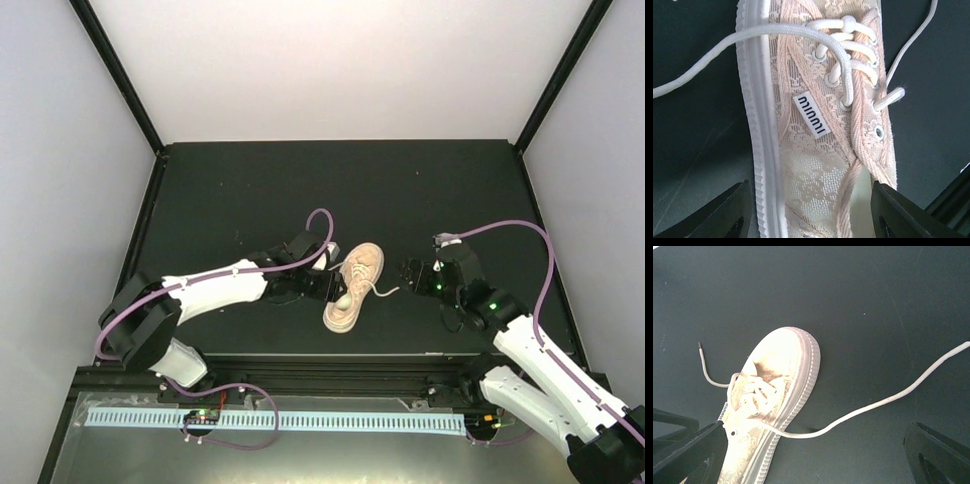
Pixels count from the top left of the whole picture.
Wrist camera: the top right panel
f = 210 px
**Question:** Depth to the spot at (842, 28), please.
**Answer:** 12.2 centimetres

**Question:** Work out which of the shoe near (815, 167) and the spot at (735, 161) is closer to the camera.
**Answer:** the shoe near (815, 167)

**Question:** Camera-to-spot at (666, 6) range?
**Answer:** 12.6 centimetres

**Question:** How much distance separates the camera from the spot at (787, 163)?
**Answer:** 11.0 centimetres

